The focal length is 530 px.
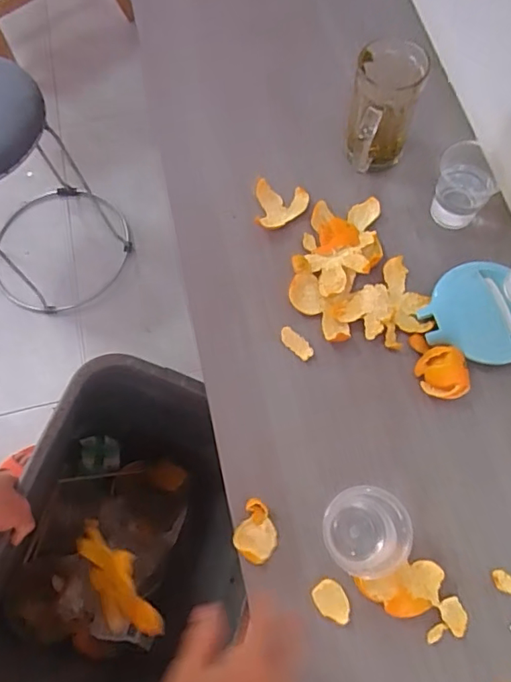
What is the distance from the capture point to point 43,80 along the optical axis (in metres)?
1.583

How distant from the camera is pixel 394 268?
0.614 metres

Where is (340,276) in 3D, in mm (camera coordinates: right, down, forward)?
(97, -74, 607)

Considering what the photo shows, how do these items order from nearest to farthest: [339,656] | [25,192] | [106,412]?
[339,656], [106,412], [25,192]

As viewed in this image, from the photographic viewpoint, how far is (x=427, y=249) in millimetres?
658

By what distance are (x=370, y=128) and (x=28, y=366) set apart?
972 millimetres

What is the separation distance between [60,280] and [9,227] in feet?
0.731

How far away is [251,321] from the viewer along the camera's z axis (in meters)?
0.614

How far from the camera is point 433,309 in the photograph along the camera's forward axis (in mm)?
586

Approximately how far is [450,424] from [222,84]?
0.909 metres

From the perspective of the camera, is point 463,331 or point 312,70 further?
point 312,70

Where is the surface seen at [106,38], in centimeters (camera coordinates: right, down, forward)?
(-41.8, -85.0, 149.4)

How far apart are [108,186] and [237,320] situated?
108.7 cm

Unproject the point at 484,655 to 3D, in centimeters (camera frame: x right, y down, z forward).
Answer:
(20.9, 28.7, 48.6)

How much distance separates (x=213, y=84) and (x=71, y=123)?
554 mm

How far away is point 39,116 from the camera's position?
0.956 m

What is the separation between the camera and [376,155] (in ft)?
2.123

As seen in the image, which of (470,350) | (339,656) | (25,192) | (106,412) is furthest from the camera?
(25,192)

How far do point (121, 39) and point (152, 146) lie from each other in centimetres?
34.1

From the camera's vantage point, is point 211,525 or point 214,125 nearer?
point 211,525

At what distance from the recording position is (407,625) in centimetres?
49.7

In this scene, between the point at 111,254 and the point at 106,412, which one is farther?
the point at 111,254

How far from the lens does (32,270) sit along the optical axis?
1.327 metres
